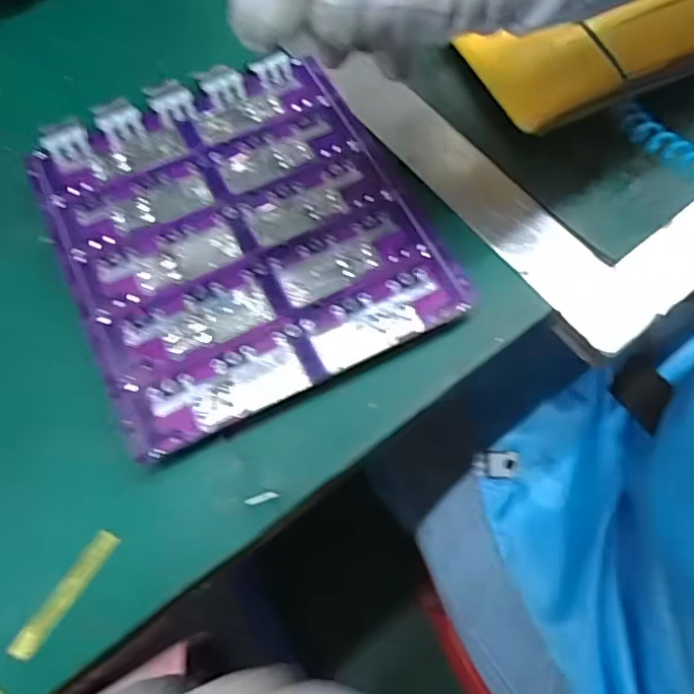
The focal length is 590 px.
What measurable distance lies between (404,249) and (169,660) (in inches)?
6.45

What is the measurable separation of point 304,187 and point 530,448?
0.700 feet

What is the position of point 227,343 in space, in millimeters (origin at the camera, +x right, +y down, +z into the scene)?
(-41, -1, 201)

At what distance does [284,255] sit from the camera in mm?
215

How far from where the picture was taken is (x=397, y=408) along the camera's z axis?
0.666ft

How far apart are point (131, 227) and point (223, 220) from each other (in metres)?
0.035

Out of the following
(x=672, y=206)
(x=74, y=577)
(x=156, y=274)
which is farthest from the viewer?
(x=672, y=206)

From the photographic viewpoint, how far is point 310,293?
0.687 ft

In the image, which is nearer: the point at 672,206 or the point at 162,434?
the point at 162,434

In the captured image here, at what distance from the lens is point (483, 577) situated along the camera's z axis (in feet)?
1.185

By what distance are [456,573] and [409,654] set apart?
0.497 metres

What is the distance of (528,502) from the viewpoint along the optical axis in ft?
1.115

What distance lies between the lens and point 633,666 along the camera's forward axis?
0.913ft

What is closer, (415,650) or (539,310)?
(539,310)

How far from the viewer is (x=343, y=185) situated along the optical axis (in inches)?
8.96

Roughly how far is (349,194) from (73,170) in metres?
0.109

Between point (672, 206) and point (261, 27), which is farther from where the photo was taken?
point (672, 206)

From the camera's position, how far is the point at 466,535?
0.366 meters

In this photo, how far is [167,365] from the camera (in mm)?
197

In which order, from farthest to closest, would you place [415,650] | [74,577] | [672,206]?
[415,650]
[672,206]
[74,577]

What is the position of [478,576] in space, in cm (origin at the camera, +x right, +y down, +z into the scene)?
(8.1, 14.2, 36.3)

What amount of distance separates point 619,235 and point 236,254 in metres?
0.149

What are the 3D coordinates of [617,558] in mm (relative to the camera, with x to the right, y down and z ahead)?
(137, 107, 299)
